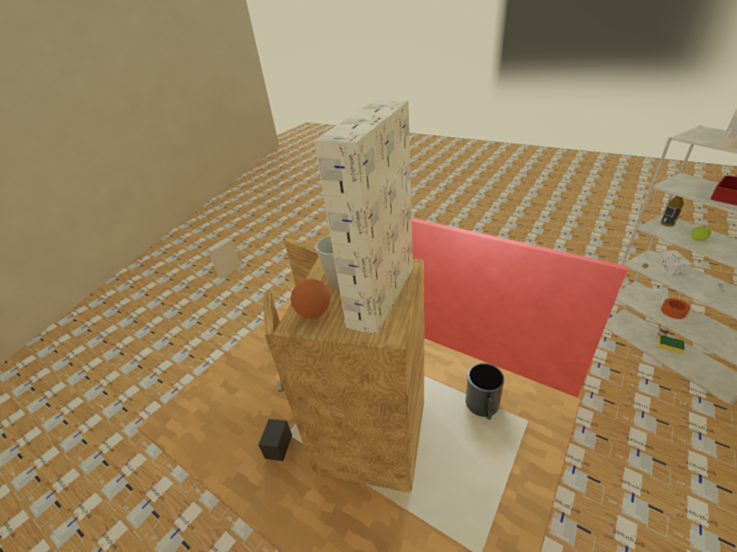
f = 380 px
> In this picture, how far from the camera is the box at (368, 209)?
(1) 19.5 inches (2) 10.3 inches
1
> Using depth, how far is the mug at (481, 397) from the spot at (340, 202)?
(1) 57.9 inches (2) 27.2 inches
2
> Give me the depth of the ball at (310, 298).
(1) 24.2 inches (2) 53.1 inches
1
> Estimate the distance from the camera to the mug at (481, 397).
(1) 167.7 inches (2) 37.6 inches (3) 79.4 inches (4) 17.8 inches
2
> Determine the distance from the box at (368, 209) to the ball at (310, 298).
(1) 7.7 inches (2) 12.6 inches (3) 20.6 inches
1
> Can you estimate how far the spot at (348, 479) is from the spot at (565, 495)?
(1) 28.3 inches (2) 74.7 inches (3) 17.5 inches (4) 46.0 inches
4
